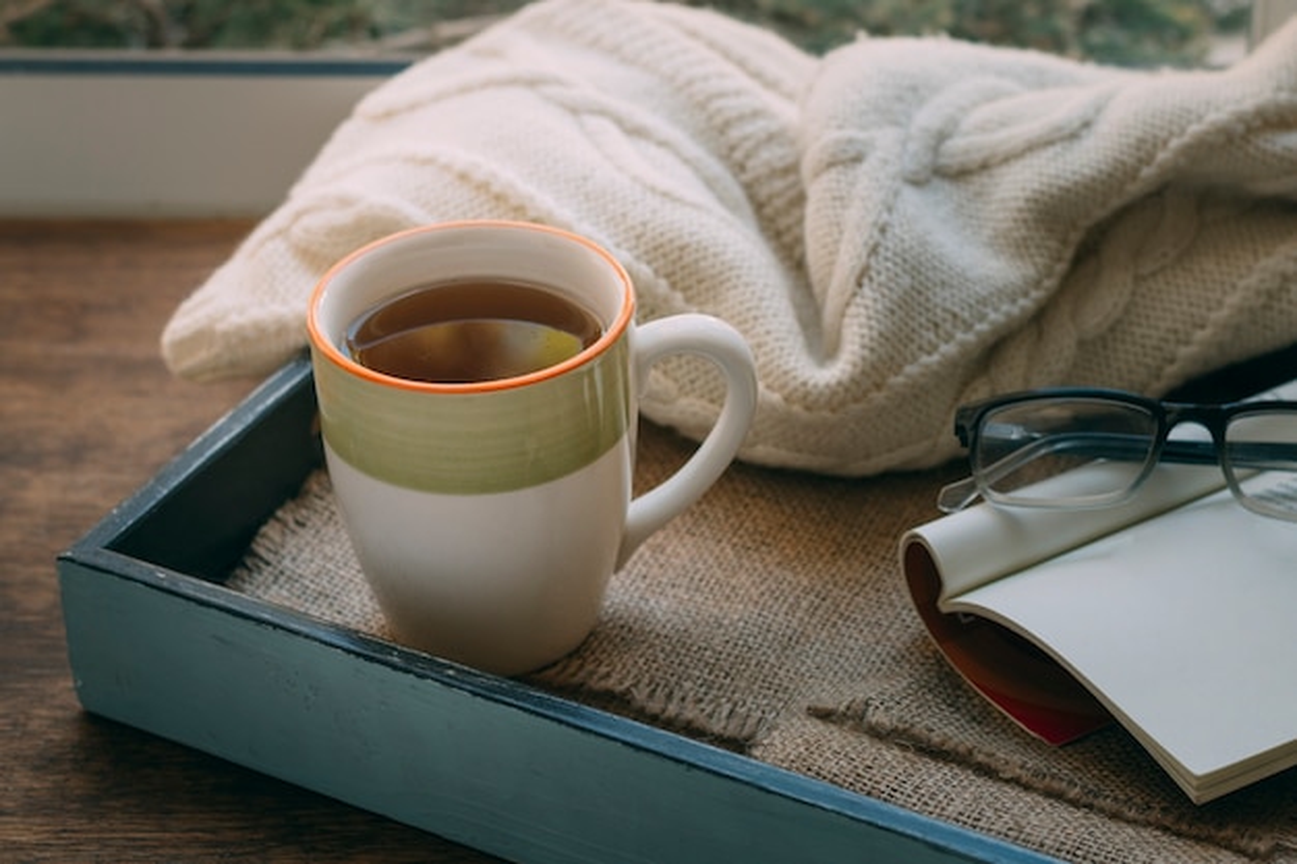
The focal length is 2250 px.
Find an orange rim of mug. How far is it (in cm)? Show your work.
Position in the image: (473, 386)
Edge pixels: (307, 320), (630, 303)
Span in the image = sqrt((630 - 307)**2 + (320 - 303)**2) = 323 px
True span ~ 8.3 cm
Distance from the camera = focal length * true span / span in the image = 2250 * 8.3 / 323 = 57.8 cm
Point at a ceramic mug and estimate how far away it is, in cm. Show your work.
Position in the image: (506, 450)
Edge pixels: (477, 666), (531, 226)
Span in the image = sqrt((531 - 477)**2 + (666 - 226)**2) = 443 px
True span ~ 11.6 cm
Distance from the camera = focal length * true span / span in the image = 2250 * 11.6 / 443 = 58.9 cm
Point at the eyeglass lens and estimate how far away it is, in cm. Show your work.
Position in the image: (1063, 450)
Edge pixels: (972, 458), (1155, 442)
Span in the image = sqrt((1155 - 972)**2 + (458 - 442)**2) = 184 px
True span ~ 5.3 cm
Distance from the camera = focal length * true span / span in the image = 2250 * 5.3 / 184 = 64.8 cm
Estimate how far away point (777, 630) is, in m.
0.650
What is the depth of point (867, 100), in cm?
71.3
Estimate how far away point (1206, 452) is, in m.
0.653
